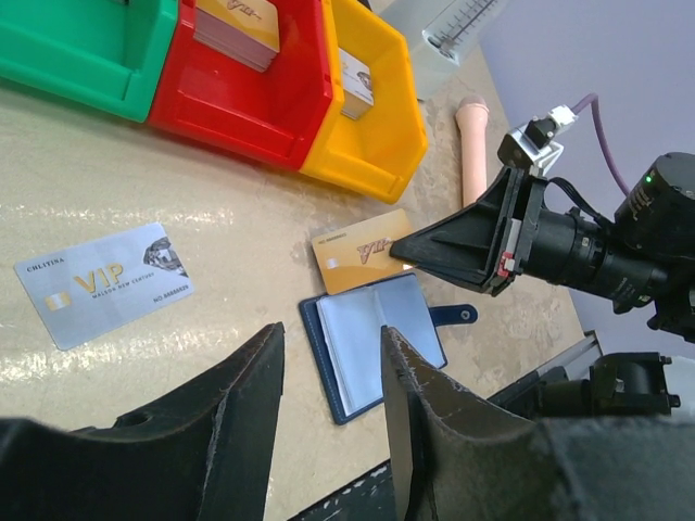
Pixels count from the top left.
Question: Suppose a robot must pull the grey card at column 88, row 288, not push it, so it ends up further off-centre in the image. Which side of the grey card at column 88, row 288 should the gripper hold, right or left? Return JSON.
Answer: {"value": "left"}

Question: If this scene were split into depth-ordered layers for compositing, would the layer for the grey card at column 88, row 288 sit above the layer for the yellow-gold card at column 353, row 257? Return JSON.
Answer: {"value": "yes"}

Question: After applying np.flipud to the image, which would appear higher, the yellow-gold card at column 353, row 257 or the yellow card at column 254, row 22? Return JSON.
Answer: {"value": "the yellow-gold card"}

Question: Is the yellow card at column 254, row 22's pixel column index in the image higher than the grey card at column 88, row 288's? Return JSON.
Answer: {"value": "yes"}

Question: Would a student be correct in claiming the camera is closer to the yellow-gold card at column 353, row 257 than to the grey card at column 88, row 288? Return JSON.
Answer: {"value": "no"}

